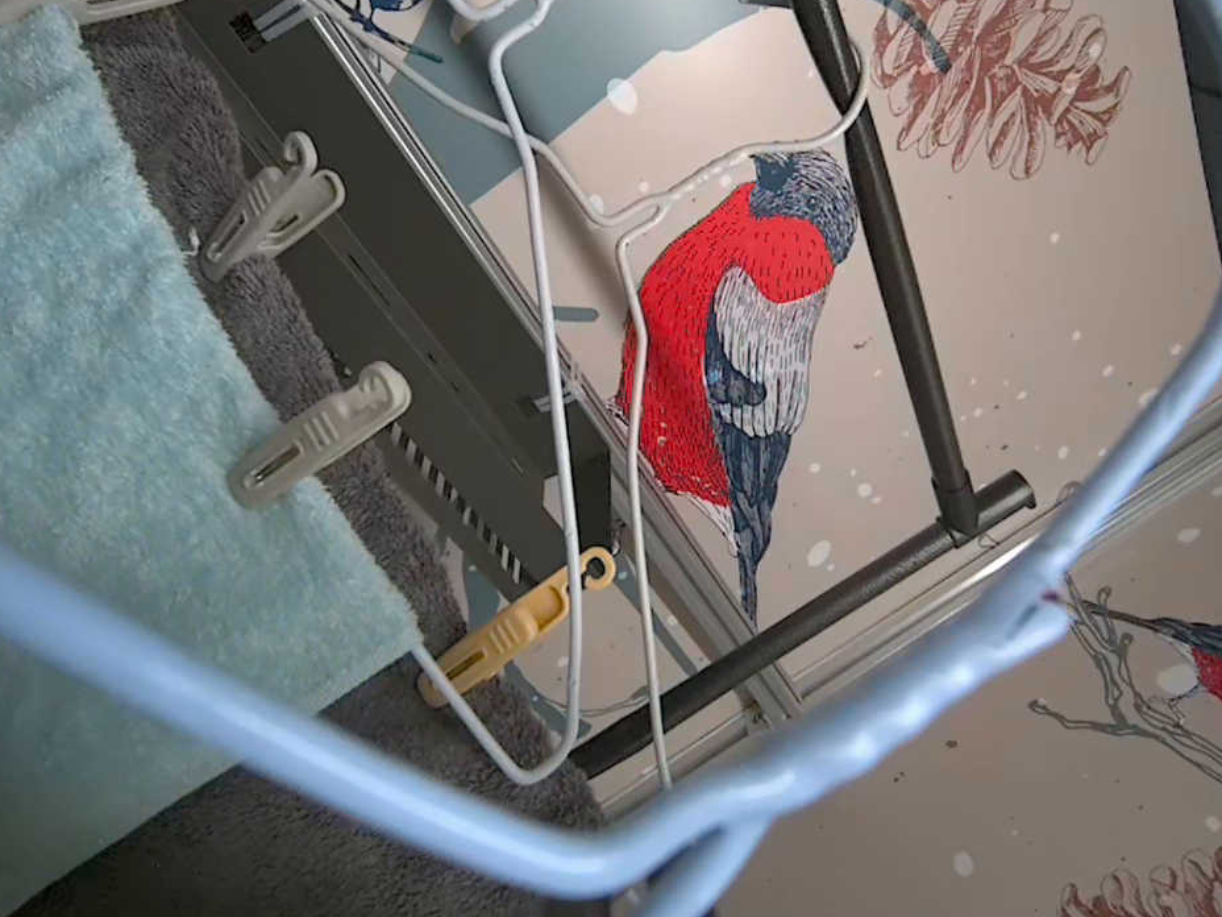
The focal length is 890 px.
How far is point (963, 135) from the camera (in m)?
0.672
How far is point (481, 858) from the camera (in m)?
0.079
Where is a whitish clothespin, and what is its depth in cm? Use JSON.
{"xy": [348, 416], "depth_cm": 23.3}
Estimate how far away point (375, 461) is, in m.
0.310
